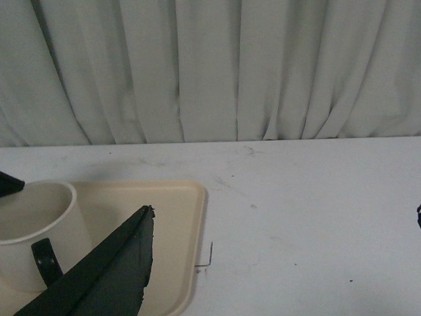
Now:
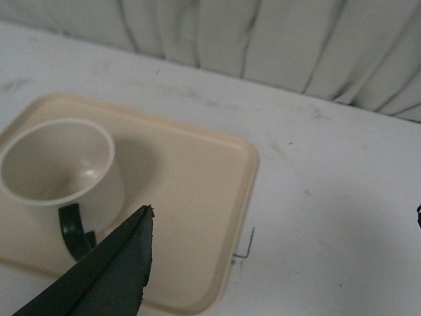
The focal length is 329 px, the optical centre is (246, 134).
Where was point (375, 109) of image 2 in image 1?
[298, 137]
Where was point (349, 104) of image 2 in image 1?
[277, 138]
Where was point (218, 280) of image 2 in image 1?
[186, 287]
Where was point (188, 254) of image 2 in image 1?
[157, 275]
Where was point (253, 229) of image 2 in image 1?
[212, 242]
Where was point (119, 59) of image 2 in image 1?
[75, 152]
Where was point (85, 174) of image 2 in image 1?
hidden
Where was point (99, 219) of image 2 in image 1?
[70, 257]
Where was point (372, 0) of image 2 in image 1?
[253, 48]
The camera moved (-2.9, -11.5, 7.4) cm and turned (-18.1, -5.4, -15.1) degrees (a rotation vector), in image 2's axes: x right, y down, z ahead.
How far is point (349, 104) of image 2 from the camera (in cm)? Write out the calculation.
Match in image 1: (277, 138)
Lens distortion: small
With the camera's turn undone = (277, 138) rotated by (18.1, 5.4, 15.1) degrees = (323, 44)
Parallax in y = 44 − 104 = -60 px
Pixels from centre = 44 − 134 = -90 px
Depth = (focal length × move down − pixels from centre × move ahead) ÷ parallax = (329 × (-11.5) − (-90) × 7.4) ÷ (-60) = (-3783.5 − (-666)) ÷ (-60) = -3117.5 ÷ (-60) = 52.0 cm
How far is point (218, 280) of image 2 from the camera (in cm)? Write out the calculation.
Match in image 1: (186, 287)
Lens distortion: small
With the camera's turn undone = (186, 287) rotated by (18.1, 5.4, 15.1) degrees = (200, 159)
Parallax in y = 159 − 280 = -121 px
Pixels from centre = 159 − 134 = 25 px
Depth = (focal length × move down − pixels from centre × move ahead) ÷ parallax = (329 × (-11.5) − 25 × 7.4) ÷ (-121) = (-3783.5 − 185) ÷ (-121) = -3968.5 ÷ (-121) = 32.8 cm
